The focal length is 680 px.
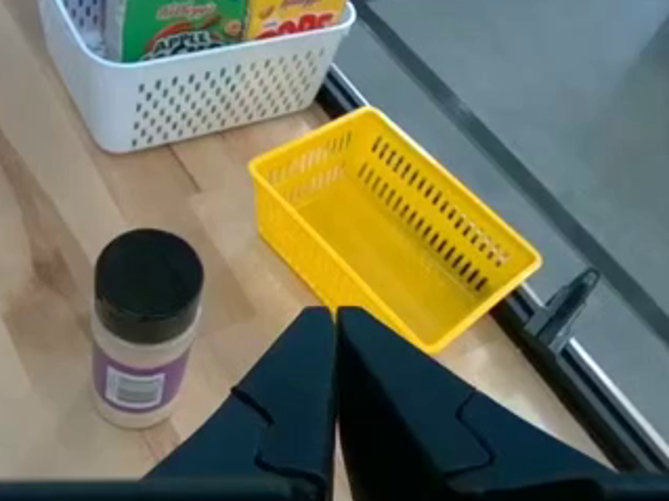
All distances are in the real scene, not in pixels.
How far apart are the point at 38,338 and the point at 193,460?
0.33 m

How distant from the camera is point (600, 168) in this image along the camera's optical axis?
1976mm

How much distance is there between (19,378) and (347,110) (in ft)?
0.96

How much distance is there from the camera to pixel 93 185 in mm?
427

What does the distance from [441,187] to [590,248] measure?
145.0cm

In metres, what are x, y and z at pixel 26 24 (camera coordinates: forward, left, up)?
(0.499, 0.234, 0.172)

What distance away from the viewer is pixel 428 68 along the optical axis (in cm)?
206.8

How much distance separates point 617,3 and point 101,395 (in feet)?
9.01

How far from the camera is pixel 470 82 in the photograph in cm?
207.7

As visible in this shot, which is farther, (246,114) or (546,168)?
(546,168)

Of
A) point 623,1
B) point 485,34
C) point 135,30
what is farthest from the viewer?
point 623,1

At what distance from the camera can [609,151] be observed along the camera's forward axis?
2.04 metres

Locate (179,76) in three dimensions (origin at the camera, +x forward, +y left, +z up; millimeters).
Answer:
(403, 93, 104)

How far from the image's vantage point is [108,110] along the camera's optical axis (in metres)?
0.41

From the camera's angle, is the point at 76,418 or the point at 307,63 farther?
the point at 307,63

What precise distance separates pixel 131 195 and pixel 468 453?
1.303 ft

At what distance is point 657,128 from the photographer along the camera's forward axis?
217.1cm

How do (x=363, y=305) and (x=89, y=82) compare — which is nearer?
(x=363, y=305)

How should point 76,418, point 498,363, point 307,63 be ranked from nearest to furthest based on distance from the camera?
point 76,418, point 498,363, point 307,63

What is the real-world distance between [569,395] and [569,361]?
2.1 cm

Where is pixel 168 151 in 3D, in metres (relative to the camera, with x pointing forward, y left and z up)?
(0.460, 0.114, 0.067)

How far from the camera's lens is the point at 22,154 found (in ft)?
1.40

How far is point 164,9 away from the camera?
0.37 meters
